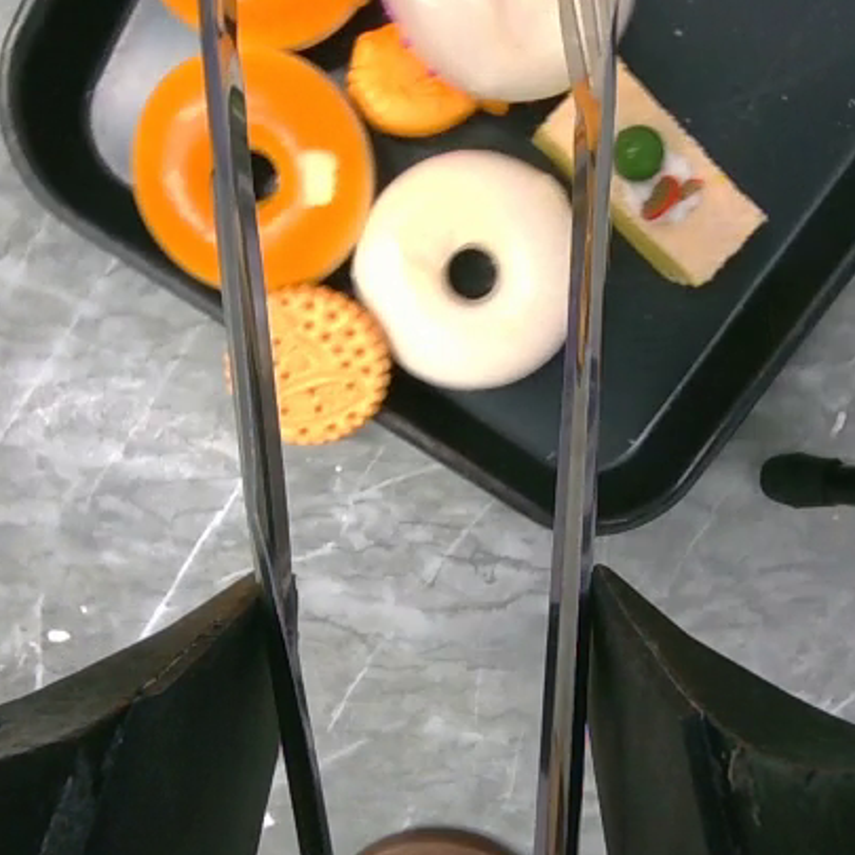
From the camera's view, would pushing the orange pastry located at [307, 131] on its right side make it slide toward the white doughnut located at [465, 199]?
No
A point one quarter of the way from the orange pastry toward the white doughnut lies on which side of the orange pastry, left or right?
Right
